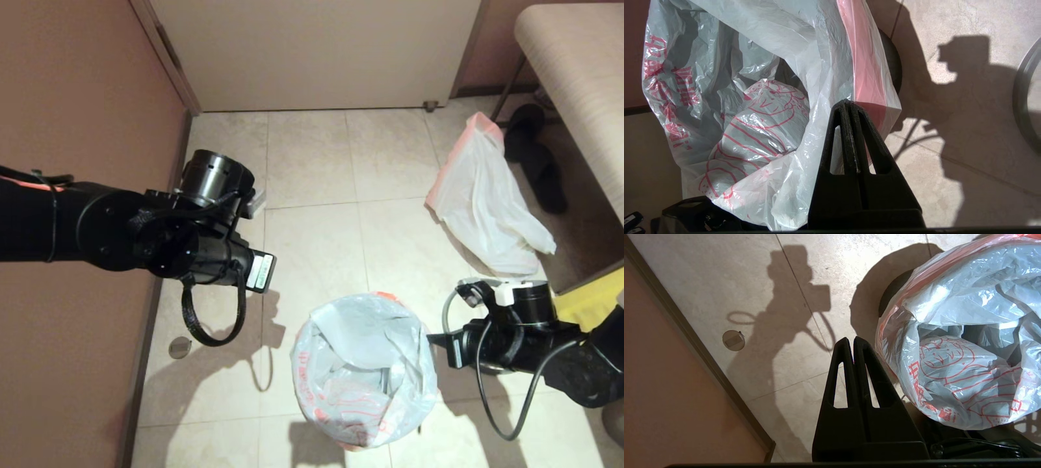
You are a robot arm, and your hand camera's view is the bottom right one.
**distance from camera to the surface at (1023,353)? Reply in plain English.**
Looking through the camera, the surface at (1023,353) is about 294 mm away.

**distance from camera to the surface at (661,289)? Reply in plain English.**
Looking through the camera, the surface at (661,289) is about 512 mm away.

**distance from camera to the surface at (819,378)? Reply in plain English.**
Looking through the camera, the surface at (819,378) is about 614 mm away.

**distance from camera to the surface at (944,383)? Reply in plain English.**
Looking through the camera, the surface at (944,383) is about 340 mm away.

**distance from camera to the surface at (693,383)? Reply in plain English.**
Looking through the camera, the surface at (693,383) is about 504 mm away.

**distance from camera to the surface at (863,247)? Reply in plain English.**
Looking through the camera, the surface at (863,247) is about 483 mm away.

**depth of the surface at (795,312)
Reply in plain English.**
The photo places the surface at (795,312) at a depth of 540 mm.

